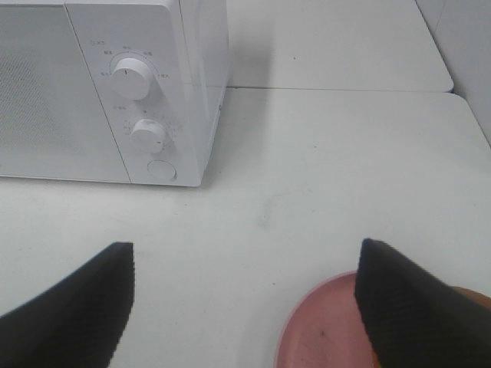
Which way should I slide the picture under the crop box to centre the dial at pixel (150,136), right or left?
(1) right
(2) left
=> 1
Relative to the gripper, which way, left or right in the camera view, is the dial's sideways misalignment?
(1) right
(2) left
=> 2
